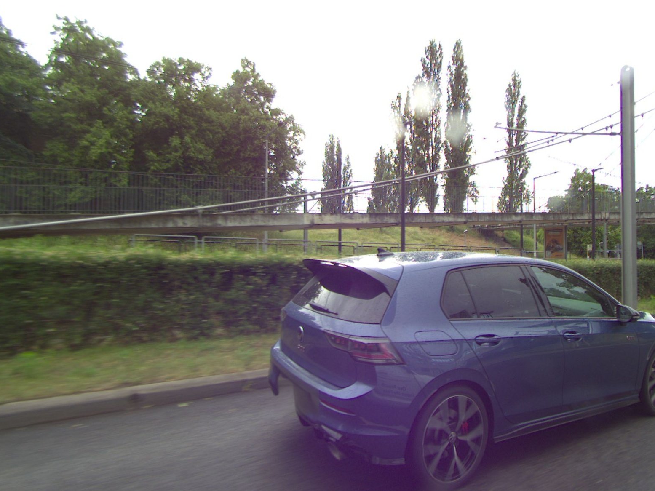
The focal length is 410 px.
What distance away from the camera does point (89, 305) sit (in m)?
5.83

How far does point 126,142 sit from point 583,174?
69610 millimetres

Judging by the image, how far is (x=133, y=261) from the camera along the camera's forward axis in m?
5.90

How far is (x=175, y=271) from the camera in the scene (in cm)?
619

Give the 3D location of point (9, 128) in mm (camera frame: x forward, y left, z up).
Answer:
(36910, 26552, 9426)

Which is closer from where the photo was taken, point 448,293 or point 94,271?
point 448,293

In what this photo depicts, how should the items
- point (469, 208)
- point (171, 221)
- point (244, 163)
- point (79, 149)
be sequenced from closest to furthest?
point (171, 221) < point (469, 208) < point (79, 149) < point (244, 163)

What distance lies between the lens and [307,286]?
92.9 inches

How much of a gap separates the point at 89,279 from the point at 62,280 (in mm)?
307

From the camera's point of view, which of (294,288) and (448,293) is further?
(448,293)

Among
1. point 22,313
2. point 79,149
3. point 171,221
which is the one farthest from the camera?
point 79,149

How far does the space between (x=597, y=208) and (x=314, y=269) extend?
26.4 m

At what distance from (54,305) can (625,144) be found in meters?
11.5

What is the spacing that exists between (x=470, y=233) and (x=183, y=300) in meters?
60.0

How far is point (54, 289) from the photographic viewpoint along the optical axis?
5.47 metres

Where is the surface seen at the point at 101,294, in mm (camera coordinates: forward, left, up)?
(5906, 3063, -645)

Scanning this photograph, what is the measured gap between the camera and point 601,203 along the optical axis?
23.5 m

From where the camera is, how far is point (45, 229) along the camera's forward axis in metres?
13.2

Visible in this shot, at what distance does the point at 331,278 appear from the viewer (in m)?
2.45

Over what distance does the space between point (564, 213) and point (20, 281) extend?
2344cm

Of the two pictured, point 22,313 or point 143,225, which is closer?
point 22,313

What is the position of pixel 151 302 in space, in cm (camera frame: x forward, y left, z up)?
(609, 249, -78)

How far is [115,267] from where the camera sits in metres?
5.78
